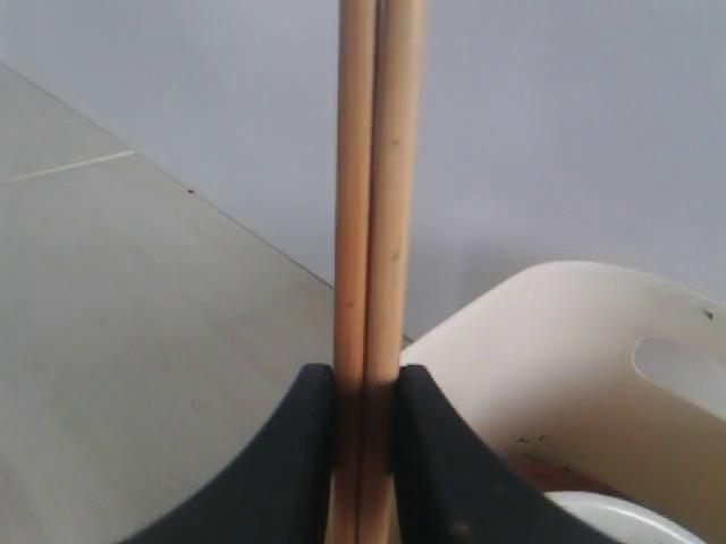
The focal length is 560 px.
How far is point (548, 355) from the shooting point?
0.288 m

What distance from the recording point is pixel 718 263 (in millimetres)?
256

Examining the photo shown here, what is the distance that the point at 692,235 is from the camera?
0.850 feet

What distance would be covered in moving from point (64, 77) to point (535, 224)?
25.56 inches

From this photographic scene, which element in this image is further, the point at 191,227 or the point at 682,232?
the point at 191,227

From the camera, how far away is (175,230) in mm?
528

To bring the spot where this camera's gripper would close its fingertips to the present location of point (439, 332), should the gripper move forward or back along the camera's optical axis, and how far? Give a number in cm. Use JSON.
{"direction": "forward", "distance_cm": 9.5}

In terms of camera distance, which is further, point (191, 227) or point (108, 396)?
point (191, 227)

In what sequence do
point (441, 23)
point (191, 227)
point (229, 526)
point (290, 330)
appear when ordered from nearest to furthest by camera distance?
point (229, 526), point (441, 23), point (290, 330), point (191, 227)

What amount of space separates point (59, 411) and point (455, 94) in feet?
0.999

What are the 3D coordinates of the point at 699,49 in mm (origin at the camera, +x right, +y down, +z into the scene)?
(138, -82, 230)

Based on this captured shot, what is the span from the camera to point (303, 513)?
0.067 m

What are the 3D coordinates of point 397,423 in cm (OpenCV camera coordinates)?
(0.7, 3.3, 10.7)

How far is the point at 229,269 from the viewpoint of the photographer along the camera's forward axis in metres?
0.485

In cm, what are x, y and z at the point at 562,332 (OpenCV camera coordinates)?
(10.1, 4.2, 28.2)

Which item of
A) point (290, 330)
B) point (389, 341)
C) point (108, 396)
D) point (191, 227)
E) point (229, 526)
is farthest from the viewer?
point (191, 227)

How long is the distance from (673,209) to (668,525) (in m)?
0.150

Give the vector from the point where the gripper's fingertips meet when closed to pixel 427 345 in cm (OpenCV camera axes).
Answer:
(2.3, 0.2, 8.8)

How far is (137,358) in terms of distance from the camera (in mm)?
388

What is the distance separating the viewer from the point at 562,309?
0.900ft

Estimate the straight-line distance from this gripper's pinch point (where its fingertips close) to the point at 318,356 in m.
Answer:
0.290

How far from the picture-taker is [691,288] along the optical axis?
0.268m

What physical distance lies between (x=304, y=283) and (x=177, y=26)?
0.820 feet

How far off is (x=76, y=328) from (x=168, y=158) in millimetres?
243

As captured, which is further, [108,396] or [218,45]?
[218,45]

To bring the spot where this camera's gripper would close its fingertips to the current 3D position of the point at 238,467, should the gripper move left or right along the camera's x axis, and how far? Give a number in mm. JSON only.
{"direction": "left", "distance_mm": 18}

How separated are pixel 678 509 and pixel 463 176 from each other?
20.9 cm
